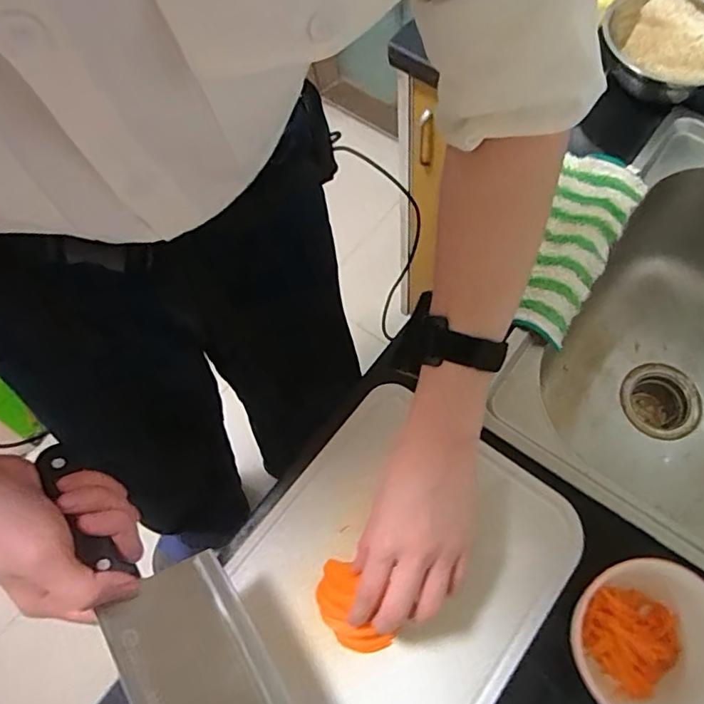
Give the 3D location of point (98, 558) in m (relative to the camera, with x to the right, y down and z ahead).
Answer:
(-0.158, 0.134, 0.354)

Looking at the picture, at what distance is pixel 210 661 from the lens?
1.122 ft

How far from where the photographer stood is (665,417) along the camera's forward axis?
0.71 m

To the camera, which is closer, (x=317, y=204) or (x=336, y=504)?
(x=336, y=504)

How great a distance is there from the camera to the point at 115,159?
284mm

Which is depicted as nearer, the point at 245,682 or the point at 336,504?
the point at 245,682

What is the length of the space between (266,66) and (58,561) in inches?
11.55

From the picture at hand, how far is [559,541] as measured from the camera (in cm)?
42.8

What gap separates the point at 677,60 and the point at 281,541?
70.7 centimetres

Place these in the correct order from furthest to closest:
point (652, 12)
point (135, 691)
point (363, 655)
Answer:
point (652, 12)
point (363, 655)
point (135, 691)

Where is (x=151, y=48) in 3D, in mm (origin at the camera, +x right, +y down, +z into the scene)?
(-78, -122, 242)

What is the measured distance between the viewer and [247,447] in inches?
44.39

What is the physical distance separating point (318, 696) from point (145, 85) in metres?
0.42

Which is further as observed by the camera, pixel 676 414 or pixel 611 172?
pixel 676 414

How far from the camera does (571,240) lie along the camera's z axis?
0.55m

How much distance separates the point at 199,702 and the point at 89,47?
0.35 m

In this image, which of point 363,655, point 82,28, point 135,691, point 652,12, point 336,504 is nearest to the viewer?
point 82,28

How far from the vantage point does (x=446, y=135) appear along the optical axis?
34.8cm

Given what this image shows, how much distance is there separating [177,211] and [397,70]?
57.3cm

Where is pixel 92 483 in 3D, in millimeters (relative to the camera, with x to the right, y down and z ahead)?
(-169, 91, 376)

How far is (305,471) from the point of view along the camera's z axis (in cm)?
48.4

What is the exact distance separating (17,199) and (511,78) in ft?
0.86

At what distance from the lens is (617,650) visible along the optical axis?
14.66 inches
